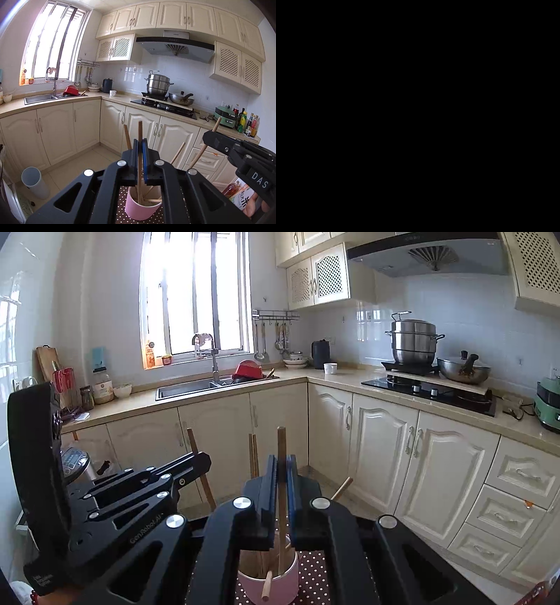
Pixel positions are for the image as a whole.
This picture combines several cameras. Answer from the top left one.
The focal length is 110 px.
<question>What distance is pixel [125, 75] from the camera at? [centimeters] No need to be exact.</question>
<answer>171</answer>
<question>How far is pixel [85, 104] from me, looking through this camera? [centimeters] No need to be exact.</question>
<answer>117</answer>
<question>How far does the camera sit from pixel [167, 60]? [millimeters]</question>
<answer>1360</answer>
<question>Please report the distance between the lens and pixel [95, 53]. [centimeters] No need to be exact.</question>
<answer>153</answer>
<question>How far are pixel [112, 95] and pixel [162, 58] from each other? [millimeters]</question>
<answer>915</answer>
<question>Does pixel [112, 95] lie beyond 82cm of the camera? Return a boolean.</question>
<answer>true</answer>
